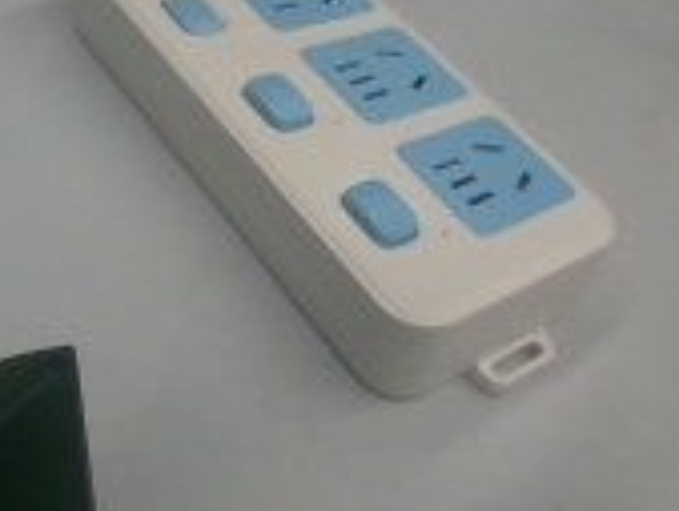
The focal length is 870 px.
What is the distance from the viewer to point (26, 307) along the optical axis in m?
0.199

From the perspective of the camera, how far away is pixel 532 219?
0.201 m

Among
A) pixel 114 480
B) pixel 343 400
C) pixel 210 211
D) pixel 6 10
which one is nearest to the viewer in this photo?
pixel 114 480

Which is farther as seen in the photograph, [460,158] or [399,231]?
[460,158]

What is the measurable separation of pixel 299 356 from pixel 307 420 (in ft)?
0.057

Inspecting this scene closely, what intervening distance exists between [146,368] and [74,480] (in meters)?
0.110

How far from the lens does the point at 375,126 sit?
216 mm

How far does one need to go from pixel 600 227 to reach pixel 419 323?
0.185 feet

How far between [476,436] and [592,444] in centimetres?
2.8

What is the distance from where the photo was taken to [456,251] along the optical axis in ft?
0.626

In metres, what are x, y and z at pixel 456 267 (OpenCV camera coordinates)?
(0.025, 0.003, 0.187)

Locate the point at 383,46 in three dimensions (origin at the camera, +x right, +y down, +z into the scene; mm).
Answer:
(13, -56, 241)

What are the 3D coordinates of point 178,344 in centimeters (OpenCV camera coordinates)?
(-3.5, 2.0, 19.8)

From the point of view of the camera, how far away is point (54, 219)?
8.61 inches

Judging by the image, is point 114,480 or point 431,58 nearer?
point 114,480

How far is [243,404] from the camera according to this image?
0.189m

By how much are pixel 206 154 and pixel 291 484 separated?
8.9 cm

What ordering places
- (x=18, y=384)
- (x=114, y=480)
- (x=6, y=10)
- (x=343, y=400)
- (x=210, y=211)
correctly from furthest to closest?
1. (x=6, y=10)
2. (x=210, y=211)
3. (x=343, y=400)
4. (x=114, y=480)
5. (x=18, y=384)

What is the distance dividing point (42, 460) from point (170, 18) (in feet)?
0.586

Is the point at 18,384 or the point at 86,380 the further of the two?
the point at 86,380

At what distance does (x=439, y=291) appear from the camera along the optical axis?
0.597 ft

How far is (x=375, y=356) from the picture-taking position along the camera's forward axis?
0.616 feet

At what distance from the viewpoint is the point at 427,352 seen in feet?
0.599
